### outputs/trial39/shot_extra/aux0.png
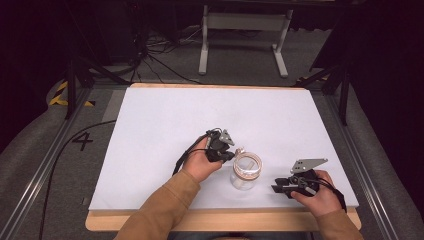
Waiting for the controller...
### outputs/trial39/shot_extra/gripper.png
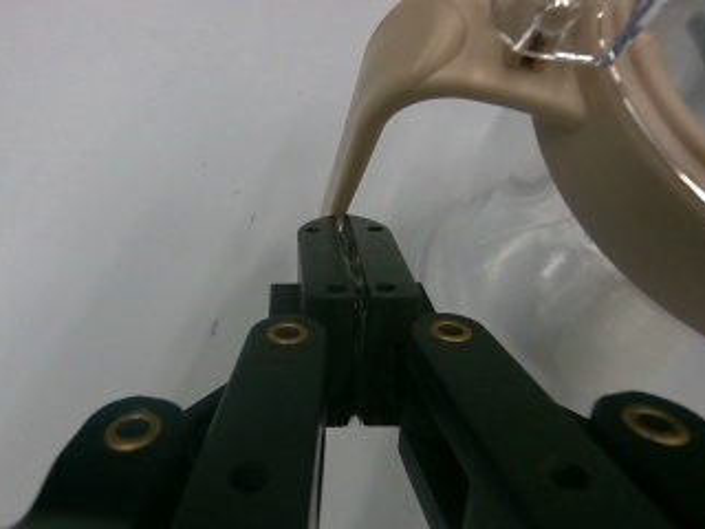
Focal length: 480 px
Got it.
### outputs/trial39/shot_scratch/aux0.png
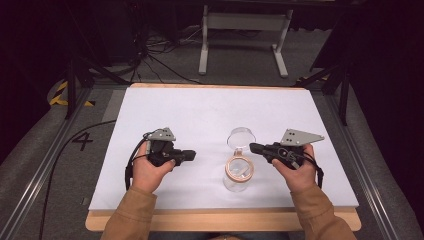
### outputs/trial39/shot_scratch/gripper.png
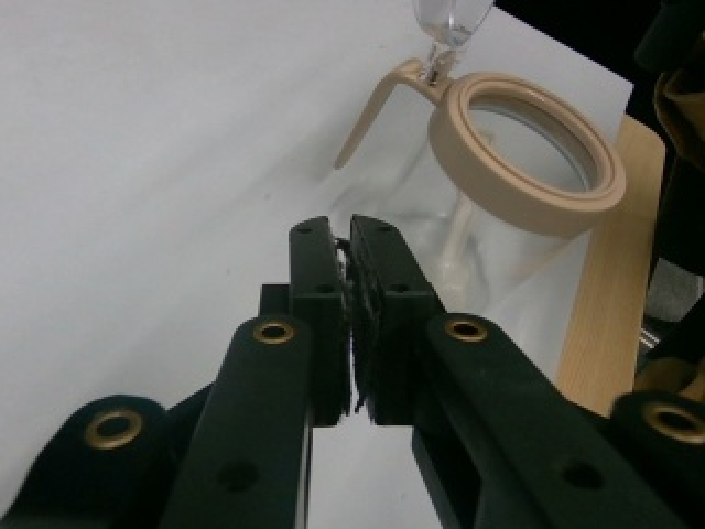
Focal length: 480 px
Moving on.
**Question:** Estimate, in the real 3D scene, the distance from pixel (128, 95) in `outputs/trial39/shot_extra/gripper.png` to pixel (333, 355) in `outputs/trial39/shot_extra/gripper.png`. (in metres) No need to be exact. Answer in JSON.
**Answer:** {"result_m": 0.13}

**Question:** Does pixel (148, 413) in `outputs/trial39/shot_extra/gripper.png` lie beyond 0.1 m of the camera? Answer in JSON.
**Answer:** {"result": false}

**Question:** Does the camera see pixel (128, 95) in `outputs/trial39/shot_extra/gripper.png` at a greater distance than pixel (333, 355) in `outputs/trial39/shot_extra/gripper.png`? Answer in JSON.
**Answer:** {"result": true}

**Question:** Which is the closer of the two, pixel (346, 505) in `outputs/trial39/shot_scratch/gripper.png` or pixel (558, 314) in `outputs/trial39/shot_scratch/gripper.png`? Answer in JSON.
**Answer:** {"result": "pixel (346, 505) in `outputs/trial39/shot_scratch/gripper.png`"}

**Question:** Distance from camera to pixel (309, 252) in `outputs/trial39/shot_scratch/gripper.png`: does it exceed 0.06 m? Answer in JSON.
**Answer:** {"result": true}

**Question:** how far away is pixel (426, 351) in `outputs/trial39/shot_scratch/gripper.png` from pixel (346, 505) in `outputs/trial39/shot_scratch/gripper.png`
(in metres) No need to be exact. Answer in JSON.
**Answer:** {"result_m": 0.13}

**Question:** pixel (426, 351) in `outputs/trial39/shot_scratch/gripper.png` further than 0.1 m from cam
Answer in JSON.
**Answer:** {"result": false}

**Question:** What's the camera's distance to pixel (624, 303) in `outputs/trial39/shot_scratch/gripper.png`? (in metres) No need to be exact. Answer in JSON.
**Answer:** {"result_m": 0.33}

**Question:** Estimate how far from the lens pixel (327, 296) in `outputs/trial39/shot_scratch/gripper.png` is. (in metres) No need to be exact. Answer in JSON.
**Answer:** {"result_m": 0.08}

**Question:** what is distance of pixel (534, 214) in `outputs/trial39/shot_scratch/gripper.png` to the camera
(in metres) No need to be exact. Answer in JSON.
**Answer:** {"result_m": 0.18}

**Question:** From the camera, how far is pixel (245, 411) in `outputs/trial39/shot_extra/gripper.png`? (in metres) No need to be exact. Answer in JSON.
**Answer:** {"result_m": 0.06}

